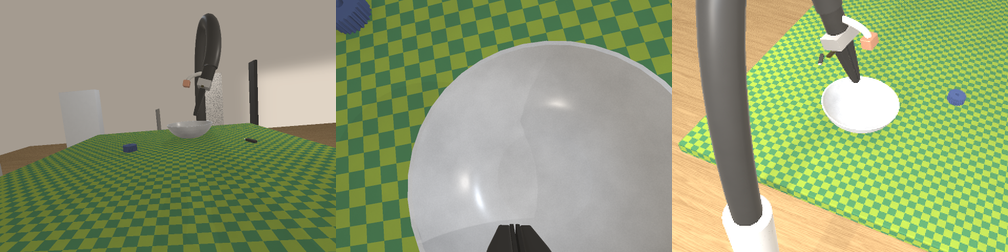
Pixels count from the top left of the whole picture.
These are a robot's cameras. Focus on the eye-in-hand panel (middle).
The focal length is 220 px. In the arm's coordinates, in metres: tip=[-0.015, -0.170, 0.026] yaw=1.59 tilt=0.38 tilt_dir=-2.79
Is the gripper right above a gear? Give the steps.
Gear: pixel (346, 14)
Where the gripper would land: (518, 210)
Error right in the image ≈ -0.167 m
Error up in the image ≈ 0.180 m
Image right, in the arm's axes = (cos(yaw), sin(yaw)) = (cos(1.59), sin(1.59)) = (-0.019, 1.000)
Image up, in the arm's axes = (-sin(yaw), cos(yaw)) = (-1.000, -0.019)
Move = error right * image right + error up * image up = -0.167 * (-0.019, 1.000) + 0.180 * (-1.000, -0.019) = (-0.177, -0.170) m
New position = tip + move = (-0.015, -0.170) + (-0.177, -0.170) = (-0.192, -0.340) m
Distance to move = sqrt((-0.177)^2 + (-0.170)^2) = 0.245 m
Lined up (within 0.02 m)? 0.245 >= 0.02, so no
